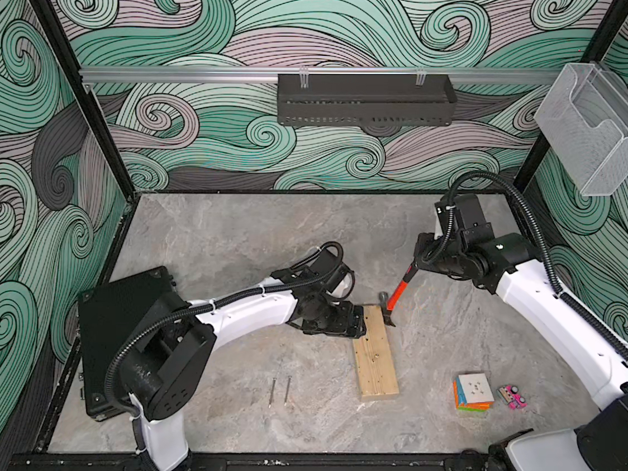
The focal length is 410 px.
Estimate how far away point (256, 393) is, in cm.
85.6
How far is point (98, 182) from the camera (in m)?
1.10
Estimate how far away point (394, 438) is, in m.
0.80
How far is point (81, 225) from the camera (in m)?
1.03
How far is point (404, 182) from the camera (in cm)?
125.1
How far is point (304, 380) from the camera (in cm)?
87.4
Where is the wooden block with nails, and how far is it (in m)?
(377, 375), 0.842 m
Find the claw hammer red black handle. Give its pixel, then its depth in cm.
(388, 304), 94.1 cm
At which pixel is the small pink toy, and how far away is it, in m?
(509, 393), 0.829 m
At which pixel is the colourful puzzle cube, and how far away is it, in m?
(471, 393), 0.803 m
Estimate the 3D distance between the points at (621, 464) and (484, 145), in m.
0.90
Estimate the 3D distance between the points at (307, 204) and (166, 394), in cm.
81.3
